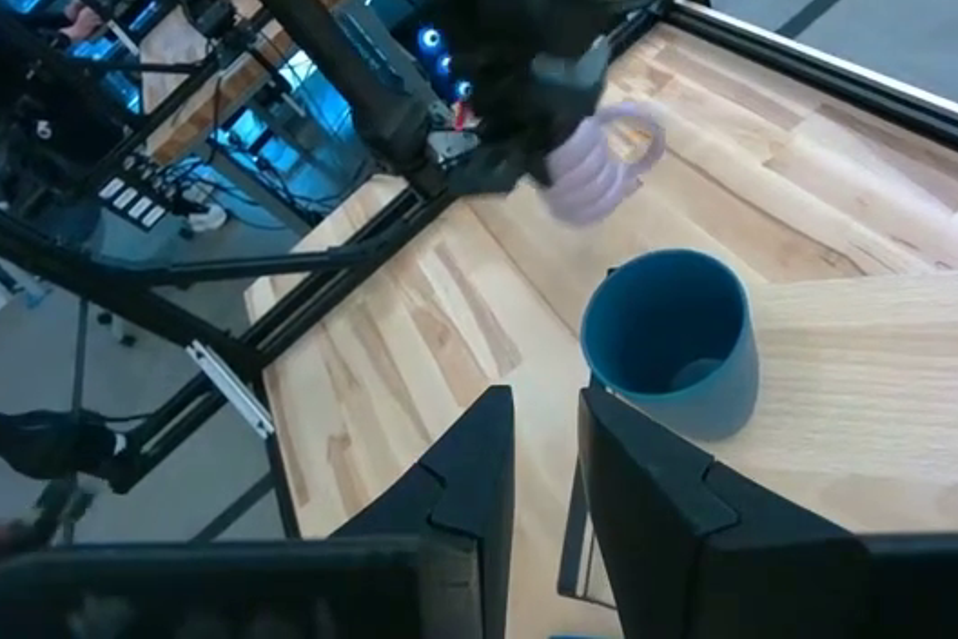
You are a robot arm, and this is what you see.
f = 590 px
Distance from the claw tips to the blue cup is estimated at 253 millimetres.
